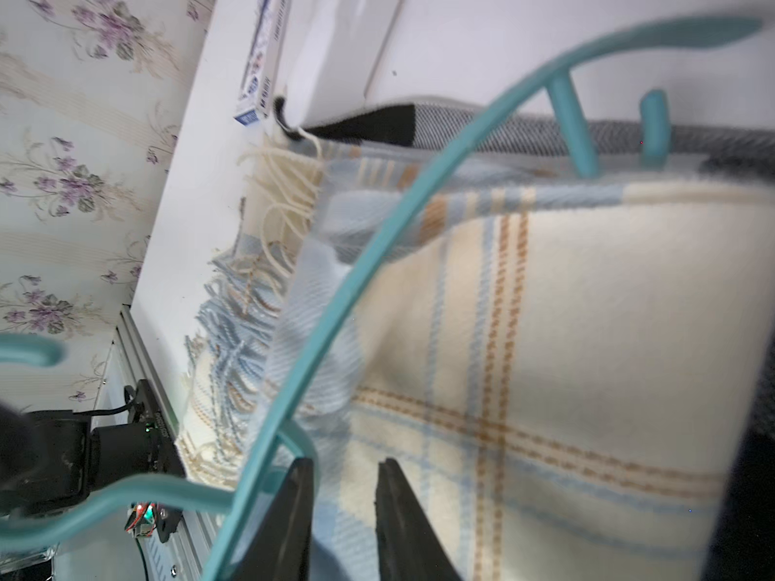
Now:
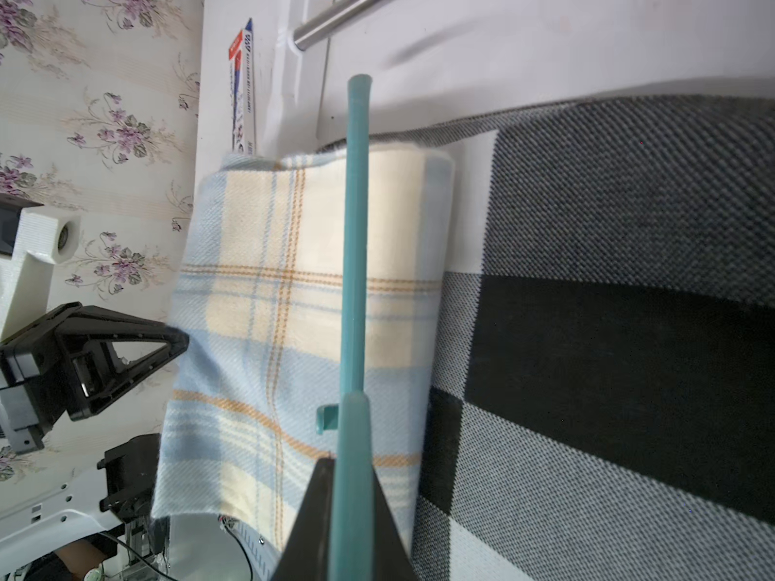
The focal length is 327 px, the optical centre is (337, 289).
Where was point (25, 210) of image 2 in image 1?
moved
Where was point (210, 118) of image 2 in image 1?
[225, 37]
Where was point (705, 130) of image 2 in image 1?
out of view
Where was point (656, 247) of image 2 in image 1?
out of view
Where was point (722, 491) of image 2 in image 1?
out of view
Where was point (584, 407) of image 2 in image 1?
out of view
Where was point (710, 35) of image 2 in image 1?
out of view
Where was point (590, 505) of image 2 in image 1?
out of view
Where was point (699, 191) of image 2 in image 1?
out of view
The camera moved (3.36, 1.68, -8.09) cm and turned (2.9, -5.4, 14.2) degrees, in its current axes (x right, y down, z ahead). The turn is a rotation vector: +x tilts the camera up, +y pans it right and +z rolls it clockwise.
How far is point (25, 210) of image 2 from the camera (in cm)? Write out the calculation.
Same point in image 1: it moved, so can't triangulate
Estimated depth ≈ 20.0 cm
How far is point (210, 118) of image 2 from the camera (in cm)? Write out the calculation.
Same point in image 1: (225, 37)
Lens distortion: small, but non-square pixels can throw off triangulation
Estimated depth ≈ 56.5 cm
